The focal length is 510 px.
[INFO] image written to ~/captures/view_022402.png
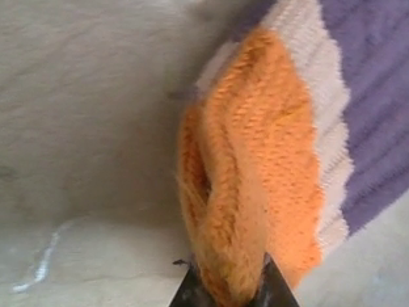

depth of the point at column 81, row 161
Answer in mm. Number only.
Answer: 88
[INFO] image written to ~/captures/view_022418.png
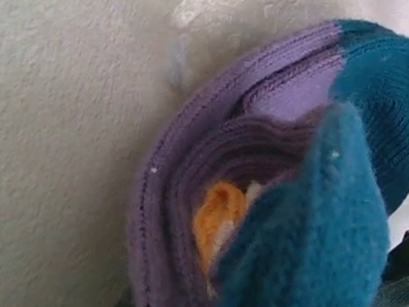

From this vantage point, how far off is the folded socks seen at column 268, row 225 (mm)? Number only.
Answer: 73
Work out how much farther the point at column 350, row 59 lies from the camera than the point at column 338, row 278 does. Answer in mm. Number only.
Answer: 49
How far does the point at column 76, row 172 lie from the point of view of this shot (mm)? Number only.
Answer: 90
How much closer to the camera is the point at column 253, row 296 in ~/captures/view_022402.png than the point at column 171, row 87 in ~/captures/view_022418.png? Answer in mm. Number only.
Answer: 33
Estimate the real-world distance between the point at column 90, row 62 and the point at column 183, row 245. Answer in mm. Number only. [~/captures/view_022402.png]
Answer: 56
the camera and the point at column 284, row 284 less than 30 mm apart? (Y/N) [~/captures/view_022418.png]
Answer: N
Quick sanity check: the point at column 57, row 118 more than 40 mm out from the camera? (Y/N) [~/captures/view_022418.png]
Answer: Y
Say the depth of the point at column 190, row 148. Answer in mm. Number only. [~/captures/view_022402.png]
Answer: 84
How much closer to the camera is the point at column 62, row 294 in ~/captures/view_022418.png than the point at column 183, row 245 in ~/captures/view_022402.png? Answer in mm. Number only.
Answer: 28
